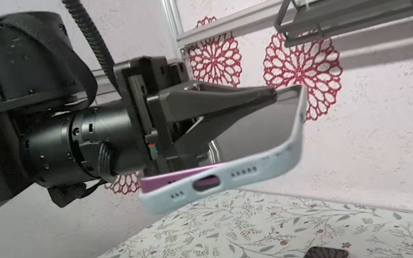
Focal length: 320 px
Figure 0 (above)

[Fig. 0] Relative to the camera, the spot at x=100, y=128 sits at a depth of 25.1 centimeters.
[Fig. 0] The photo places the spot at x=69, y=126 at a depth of 26.0 centimeters.
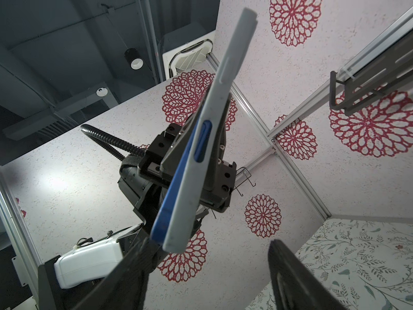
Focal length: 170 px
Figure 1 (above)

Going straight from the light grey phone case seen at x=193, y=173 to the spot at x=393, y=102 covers 57.5 centimeters.
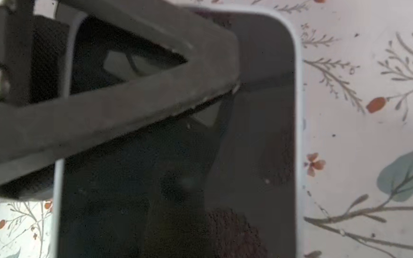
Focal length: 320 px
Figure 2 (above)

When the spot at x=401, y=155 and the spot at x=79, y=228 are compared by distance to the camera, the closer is the spot at x=79, y=228.
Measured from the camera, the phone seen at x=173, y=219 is 9.0 centimeters away.
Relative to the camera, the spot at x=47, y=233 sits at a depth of 20.0 centimeters.
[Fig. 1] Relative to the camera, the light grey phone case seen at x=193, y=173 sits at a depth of 8.6 centimeters.
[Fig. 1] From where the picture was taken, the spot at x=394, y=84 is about 31.3 centimeters away.
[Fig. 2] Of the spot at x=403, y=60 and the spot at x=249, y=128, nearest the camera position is the spot at x=249, y=128.
